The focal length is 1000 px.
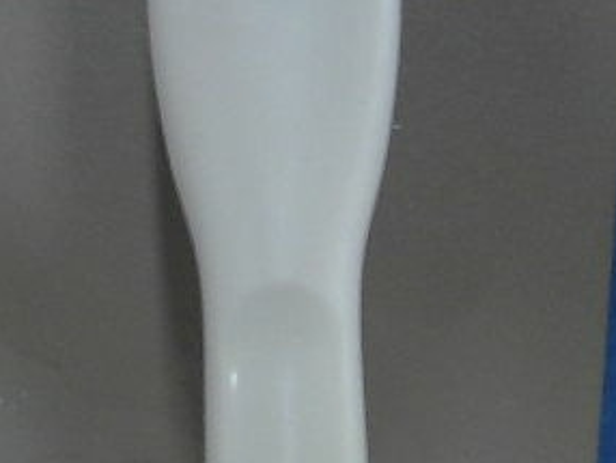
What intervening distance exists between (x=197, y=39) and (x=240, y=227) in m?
0.03

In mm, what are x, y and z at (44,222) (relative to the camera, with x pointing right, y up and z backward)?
(-60, 2, -222)

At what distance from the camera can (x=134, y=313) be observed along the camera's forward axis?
22.5cm

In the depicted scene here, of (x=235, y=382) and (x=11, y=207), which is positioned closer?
(x=235, y=382)

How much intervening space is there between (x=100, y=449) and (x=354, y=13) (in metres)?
0.13

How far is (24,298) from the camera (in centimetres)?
22.3

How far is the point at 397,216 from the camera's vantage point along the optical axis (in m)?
0.23

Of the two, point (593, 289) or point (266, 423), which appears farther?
point (593, 289)

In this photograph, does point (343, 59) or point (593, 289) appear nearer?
point (343, 59)

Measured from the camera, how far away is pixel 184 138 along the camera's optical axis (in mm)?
138

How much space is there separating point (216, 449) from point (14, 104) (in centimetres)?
11.5

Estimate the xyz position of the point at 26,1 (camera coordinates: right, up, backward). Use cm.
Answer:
(-6.2, 5.1, -21.8)

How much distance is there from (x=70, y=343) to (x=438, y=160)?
3.67 inches

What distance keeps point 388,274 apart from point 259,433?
0.328ft

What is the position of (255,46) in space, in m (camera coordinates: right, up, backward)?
(-0.007, 0.025, -0.135)

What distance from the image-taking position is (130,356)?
22.5 cm

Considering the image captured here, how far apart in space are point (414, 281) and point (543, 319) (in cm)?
3.1

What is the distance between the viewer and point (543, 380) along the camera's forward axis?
0.23m

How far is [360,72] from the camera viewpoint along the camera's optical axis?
0.456ft

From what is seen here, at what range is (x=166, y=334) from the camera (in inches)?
8.89

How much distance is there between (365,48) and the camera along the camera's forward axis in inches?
5.48
